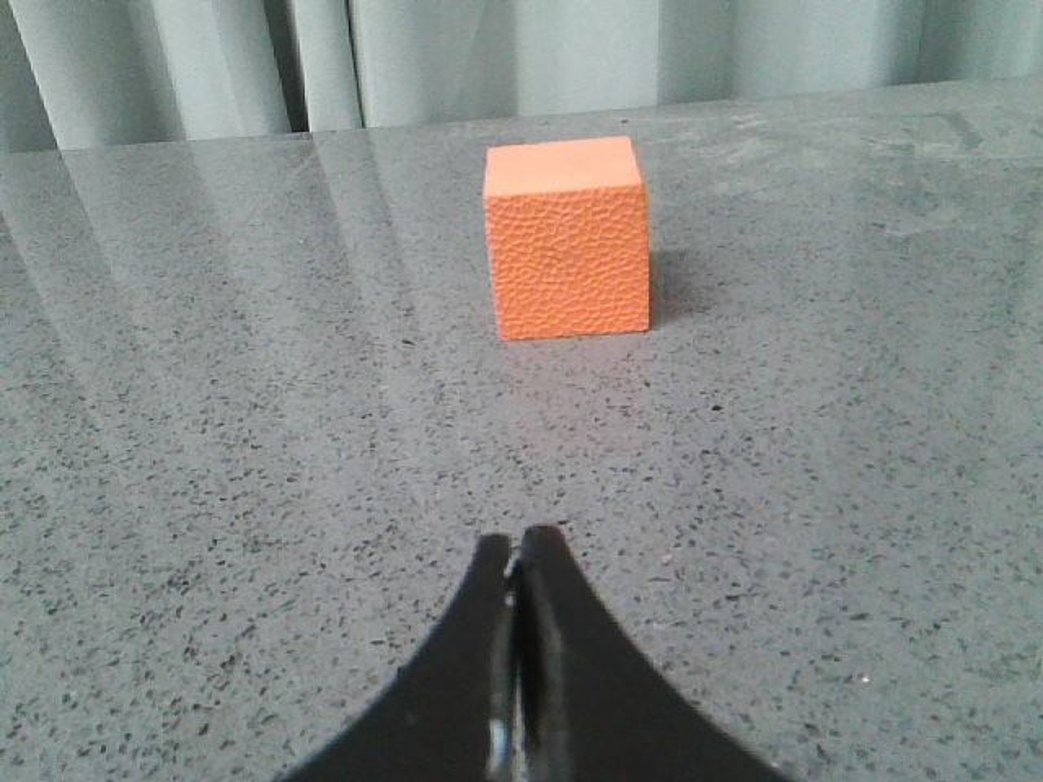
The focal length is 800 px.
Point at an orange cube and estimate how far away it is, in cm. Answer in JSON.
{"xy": [567, 237], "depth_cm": 29.3}
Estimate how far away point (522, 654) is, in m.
0.092
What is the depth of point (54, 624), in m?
0.207
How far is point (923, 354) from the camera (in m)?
0.281
